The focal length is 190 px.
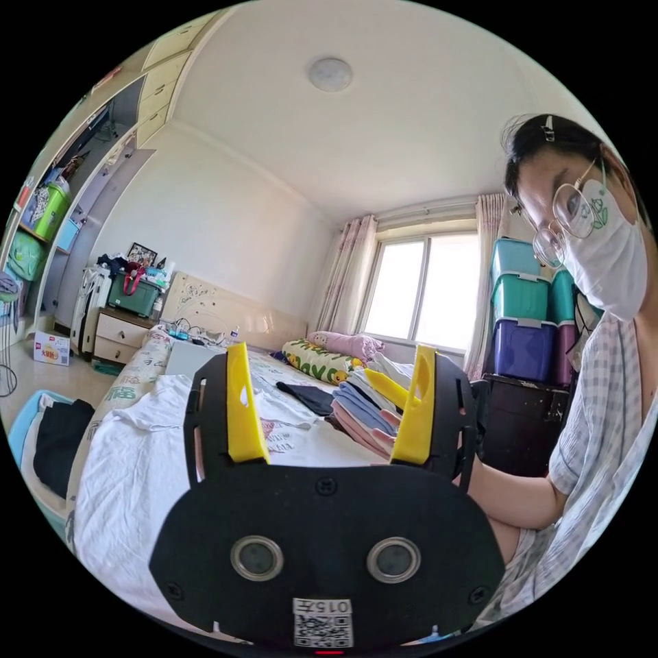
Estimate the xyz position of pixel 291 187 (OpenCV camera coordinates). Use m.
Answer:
(-0.663, -2.485, 2.649)

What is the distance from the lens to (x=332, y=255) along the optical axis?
10.928 feet

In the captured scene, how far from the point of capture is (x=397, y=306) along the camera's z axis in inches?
100.02

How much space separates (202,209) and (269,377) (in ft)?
7.902

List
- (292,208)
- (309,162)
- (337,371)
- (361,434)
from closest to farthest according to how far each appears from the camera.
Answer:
(361,434)
(337,371)
(309,162)
(292,208)

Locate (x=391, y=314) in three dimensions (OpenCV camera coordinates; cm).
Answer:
(84.5, -27.1, 257.4)

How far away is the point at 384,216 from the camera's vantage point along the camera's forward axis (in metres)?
2.760

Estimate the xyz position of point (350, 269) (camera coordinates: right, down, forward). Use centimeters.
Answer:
(30.3, -99.1, 283.1)

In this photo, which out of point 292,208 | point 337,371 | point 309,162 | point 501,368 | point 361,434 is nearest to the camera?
point 361,434

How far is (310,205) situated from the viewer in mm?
3033

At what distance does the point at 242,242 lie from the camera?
2.370 meters

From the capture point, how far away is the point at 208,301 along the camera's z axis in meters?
2.114

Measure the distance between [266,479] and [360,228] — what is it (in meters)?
3.448

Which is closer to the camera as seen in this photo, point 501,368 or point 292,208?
point 501,368

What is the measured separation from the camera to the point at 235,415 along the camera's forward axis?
7.1 cm

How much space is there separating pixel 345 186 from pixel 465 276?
85.11 inches

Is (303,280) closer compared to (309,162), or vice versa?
(309,162)

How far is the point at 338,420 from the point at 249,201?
3064 mm

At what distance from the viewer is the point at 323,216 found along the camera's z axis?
326.7 cm

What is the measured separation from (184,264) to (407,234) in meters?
3.198

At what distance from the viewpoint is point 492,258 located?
1.309 m

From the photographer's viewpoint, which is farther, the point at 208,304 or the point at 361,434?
the point at 208,304

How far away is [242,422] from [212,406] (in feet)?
0.057
